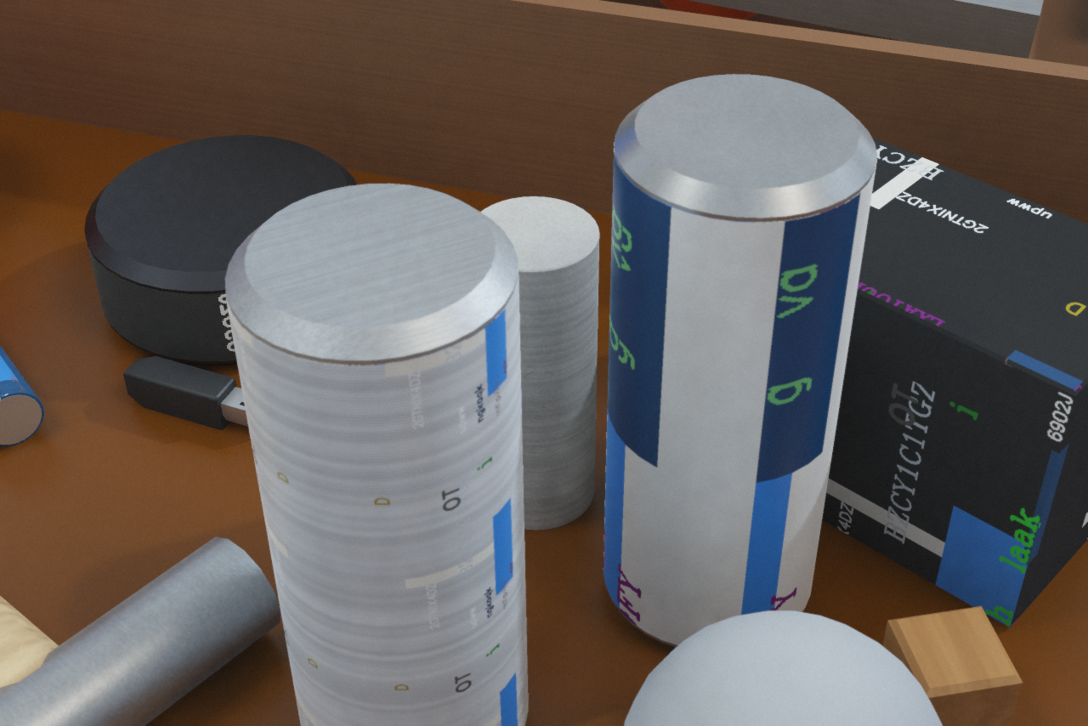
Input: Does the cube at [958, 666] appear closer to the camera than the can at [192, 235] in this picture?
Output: Yes.
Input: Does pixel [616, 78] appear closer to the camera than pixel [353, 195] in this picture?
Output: No.
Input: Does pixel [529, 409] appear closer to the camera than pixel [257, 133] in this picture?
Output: Yes.
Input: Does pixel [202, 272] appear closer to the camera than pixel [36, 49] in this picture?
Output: Yes.
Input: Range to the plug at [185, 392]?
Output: Approximately 17.0in.
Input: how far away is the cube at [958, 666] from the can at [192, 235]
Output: roughly 9.9in
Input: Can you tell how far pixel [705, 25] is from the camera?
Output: 18.4in, roughly.
